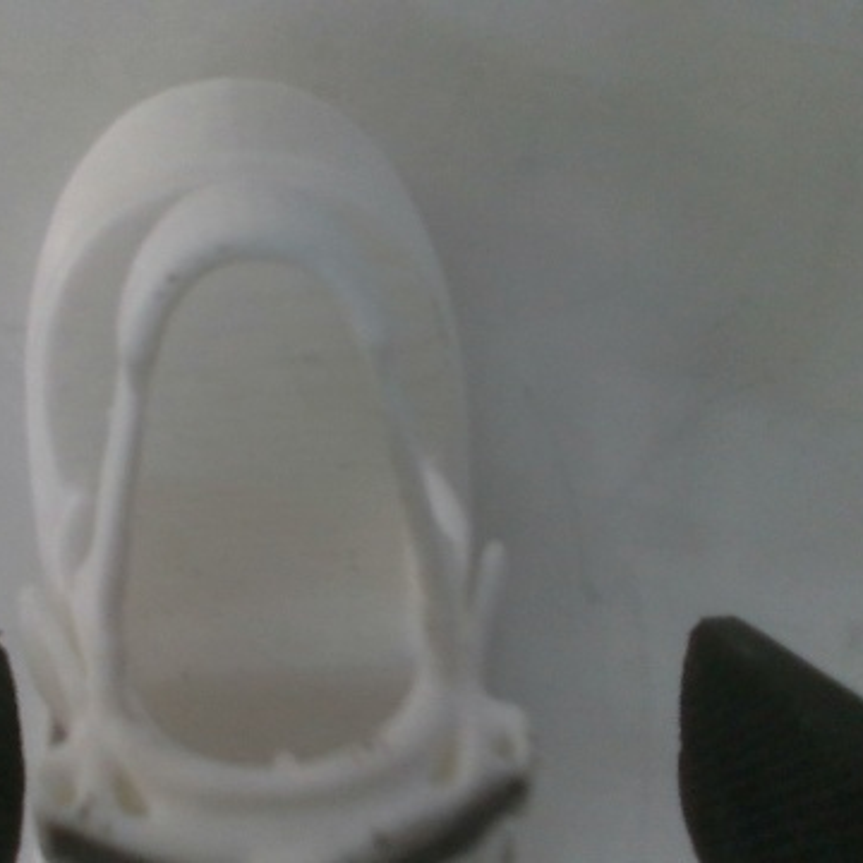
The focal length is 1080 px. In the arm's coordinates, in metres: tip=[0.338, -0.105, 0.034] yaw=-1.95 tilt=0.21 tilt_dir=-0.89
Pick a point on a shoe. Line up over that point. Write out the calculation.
Shoe: pixel (255, 483)
Where the gripper would land: (344, 651)
Gap right in the picture ~ -0.009 m
Gap up in the picture ~ 0.021 m
Picture right, in the arm's axes = (cos(yaw), sin(yaw)) = (cos(-1.95), sin(-1.95)) = (-0.370, -0.929)
Picture up, in the arm's axes = (-sin(yaw), cos(yaw)) = (0.929, -0.370)
Move = gap right * picture right + gap up * picture up = -0.009 * (-0.370, -0.929) + 0.021 * (0.929, -0.370) = (0.023, 0.001) m
Goal = tip + move = (0.338, -0.105) + (0.023, 0.001) = (0.361, -0.104) m
Length of the move = sqrt(0.023**2 + 0.001**2) = 0.023 m
Lined up to begin with (within 0.02 m)? 0.023 >= 0.02, so no
